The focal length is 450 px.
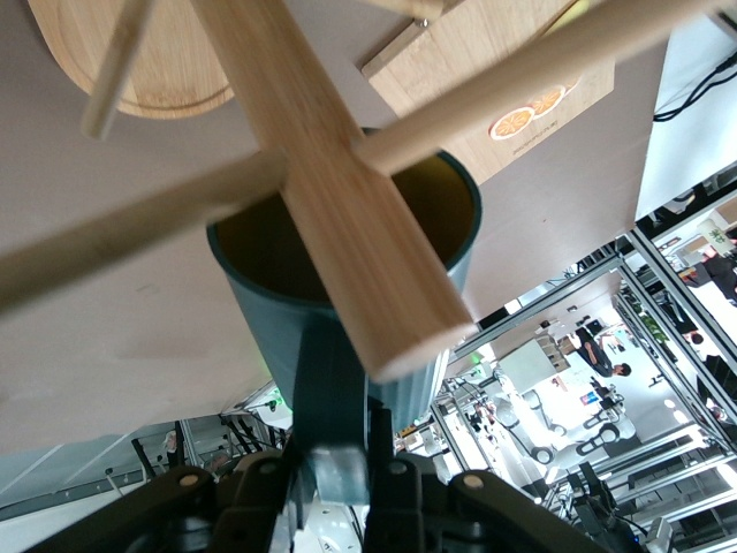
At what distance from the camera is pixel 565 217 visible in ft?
3.50

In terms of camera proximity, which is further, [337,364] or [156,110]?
[156,110]

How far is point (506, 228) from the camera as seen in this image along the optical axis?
94.6 centimetres

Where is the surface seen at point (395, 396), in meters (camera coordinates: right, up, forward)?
(0.008, -0.038, 0.146)

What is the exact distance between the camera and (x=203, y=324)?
27.43 inches

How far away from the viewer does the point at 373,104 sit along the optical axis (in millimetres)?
449

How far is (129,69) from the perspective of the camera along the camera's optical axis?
166mm

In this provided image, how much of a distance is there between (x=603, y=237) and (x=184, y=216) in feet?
5.24

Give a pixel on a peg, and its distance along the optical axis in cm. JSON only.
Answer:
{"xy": [138, 248], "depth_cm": 8.2}

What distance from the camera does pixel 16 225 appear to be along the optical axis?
378mm

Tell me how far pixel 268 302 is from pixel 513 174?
692mm

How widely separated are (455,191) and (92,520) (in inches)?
5.00

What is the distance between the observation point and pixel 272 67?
10.8cm

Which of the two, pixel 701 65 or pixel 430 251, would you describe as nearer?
pixel 430 251

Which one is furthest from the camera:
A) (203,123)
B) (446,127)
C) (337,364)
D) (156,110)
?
(203,123)

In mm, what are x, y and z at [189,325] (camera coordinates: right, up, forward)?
(-278, -67, 677)

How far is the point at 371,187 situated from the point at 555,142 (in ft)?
2.31

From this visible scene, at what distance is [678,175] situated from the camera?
122.0cm
